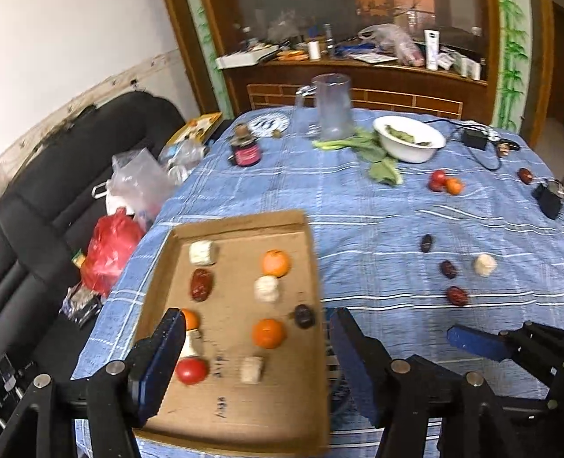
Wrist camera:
### How far off is the jar at column 244, row 150 from whoever took this picture?
20.8 in

### What's the 3D distance the red date at column 200, row 283 to the white bowl at column 409, row 145?
16.4 in

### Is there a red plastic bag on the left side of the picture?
Yes, there is a red plastic bag on the left side.

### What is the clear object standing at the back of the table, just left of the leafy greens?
It is a clear pitcher with a handle.

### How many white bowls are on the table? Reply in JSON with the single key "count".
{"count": 1}

